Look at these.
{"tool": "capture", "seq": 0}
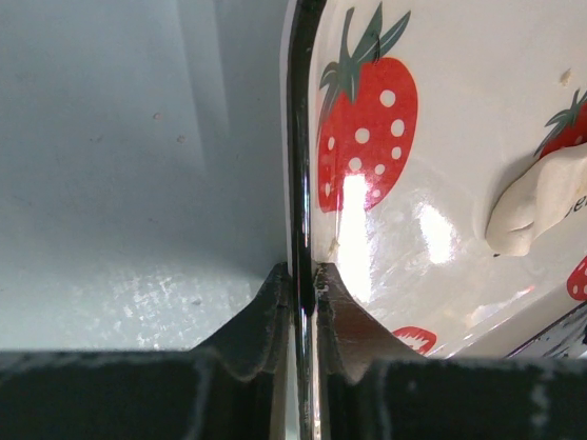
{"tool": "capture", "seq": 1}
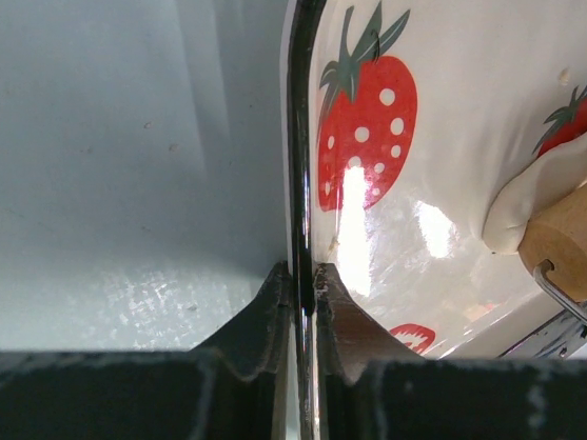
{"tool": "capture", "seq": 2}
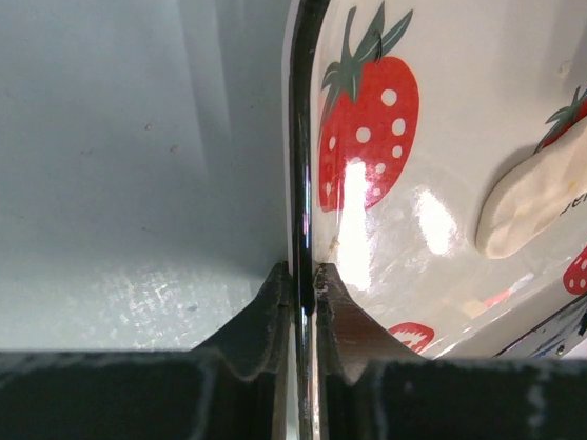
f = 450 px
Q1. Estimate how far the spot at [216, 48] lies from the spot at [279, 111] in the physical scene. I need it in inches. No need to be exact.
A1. They're about 1 inch apart.

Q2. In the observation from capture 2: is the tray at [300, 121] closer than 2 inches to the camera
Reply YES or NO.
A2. NO

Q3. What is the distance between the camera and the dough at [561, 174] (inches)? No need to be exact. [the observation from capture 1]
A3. 8 inches from the camera.

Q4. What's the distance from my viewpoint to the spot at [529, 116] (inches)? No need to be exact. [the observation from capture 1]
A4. The depth is 7 inches.

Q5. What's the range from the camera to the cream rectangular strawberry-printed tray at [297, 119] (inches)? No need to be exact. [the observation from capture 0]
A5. Roughly 4 inches from the viewpoint.

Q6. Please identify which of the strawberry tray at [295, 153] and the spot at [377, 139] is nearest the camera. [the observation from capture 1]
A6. The strawberry tray at [295, 153] is closer to the camera.

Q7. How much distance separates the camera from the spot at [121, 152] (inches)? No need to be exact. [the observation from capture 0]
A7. 4 inches or so.

